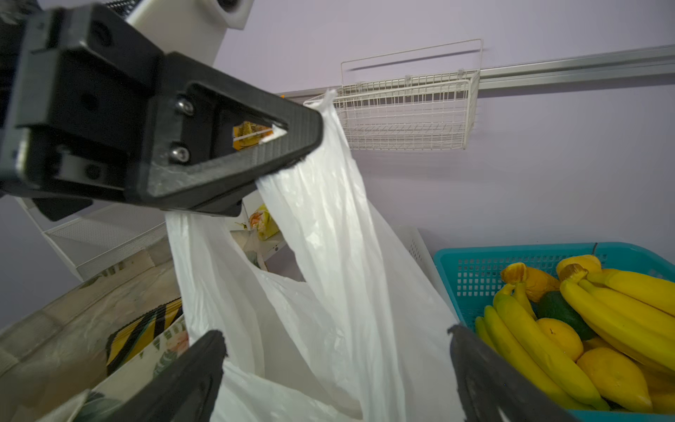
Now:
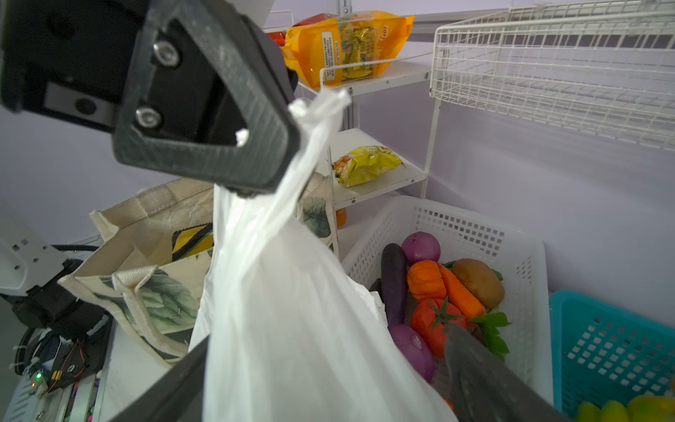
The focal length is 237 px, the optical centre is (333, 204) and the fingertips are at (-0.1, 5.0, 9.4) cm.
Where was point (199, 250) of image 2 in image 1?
[141, 348]
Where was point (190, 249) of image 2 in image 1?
[128, 352]
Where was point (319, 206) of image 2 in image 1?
[252, 258]
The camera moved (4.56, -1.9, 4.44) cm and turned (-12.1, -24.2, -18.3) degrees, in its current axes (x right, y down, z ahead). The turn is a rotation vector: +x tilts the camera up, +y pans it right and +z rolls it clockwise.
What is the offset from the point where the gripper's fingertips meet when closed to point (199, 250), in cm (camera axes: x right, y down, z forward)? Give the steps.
Same point in image 1: (141, 348)
Lens distortion: small
Corrected for the turn = (141, 348) rotated by (12.1, 24.2, 18.3) degrees = (259, 230)
Disparity in x = 259 - 199 = 60 px
Pixels from centre = 259 - 333 = -74 px
Depth = (focal length * move right - pixels from centre * move ahead) / disparity = (237 * 4.56 - (-74) * 4.44) / 60 = (1080.72 - (-328.56)) / 60 = 1409.28 / 60 = 23.5 cm
Right of the camera ~ -13.3 cm
Down from the camera ~ 4.3 cm
From the fingertips = (right, down, depth) - fingertips = (-13.3, 4.3, 23.5) - (-0.1, 5.0, 9.4) = (-13.2, -0.7, 14.1) cm
If I closed now, would that point be between the fingertips? no
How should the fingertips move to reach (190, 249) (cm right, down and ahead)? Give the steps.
Same point in image 1: (128, 352)
Lens distortion: small
Corrected for the turn = (128, 352) rotated by (12.1, 24.2, 18.3) degrees = (251, 229)
Disparity in x = 251 - 190 = 61 px
Pixels from centre = 251 - 333 = -82 px
Depth = (focal length * move right - pixels from centre * move ahead) / disparity = (237 * 4.56 - (-82) * 4.44) / 61 = (1080.72 - (-364.08)) / 61 = 1444.8 / 61 = 23.7 cm
Right of the camera ~ -14.3 cm
Down from the camera ~ 4.2 cm
From the fingertips = (right, down, depth) - fingertips = (-14.3, 4.2, 23.7) - (-0.1, 5.0, 9.4) = (-14.2, -0.8, 14.3) cm
If I closed now, would that point be between the fingertips? no
